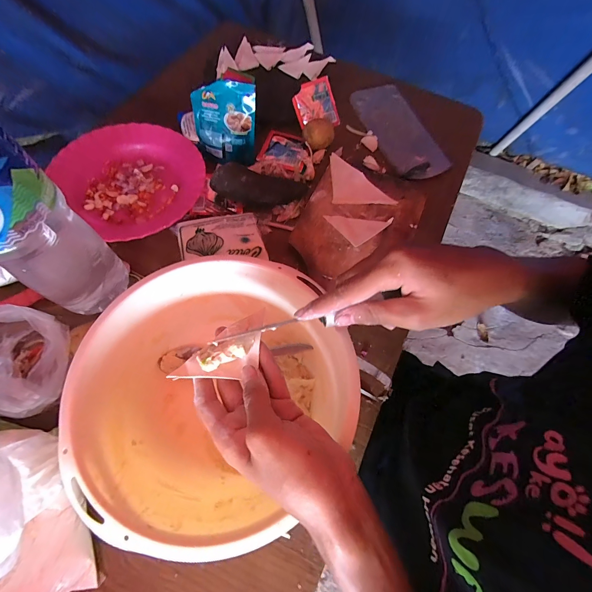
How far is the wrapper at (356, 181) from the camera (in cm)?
47.1
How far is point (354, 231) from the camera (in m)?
0.444
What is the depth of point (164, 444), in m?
0.257
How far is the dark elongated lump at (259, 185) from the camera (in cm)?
44.8
